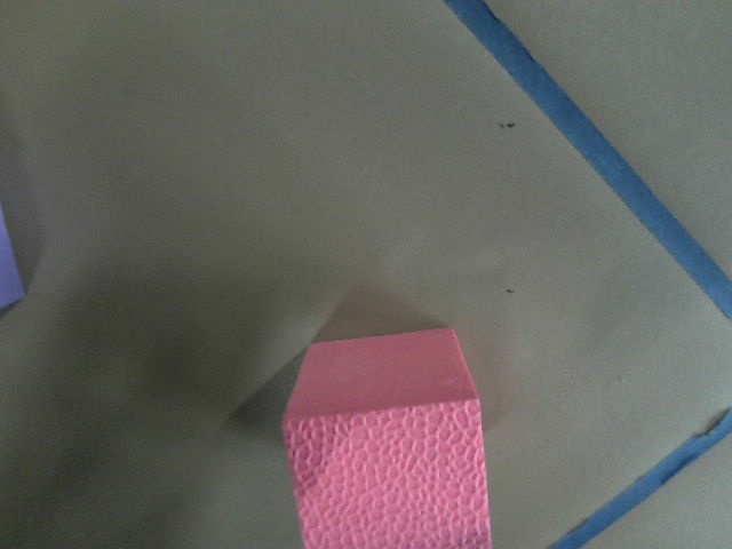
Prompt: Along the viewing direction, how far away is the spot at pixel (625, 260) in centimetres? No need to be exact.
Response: 21 centimeters

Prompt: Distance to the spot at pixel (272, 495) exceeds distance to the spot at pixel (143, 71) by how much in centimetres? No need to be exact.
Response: 4 centimeters

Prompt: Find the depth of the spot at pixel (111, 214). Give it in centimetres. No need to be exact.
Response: 21 centimeters

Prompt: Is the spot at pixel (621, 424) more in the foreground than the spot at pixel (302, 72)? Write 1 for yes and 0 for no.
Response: 0

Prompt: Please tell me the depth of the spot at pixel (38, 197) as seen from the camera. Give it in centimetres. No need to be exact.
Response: 21 centimeters

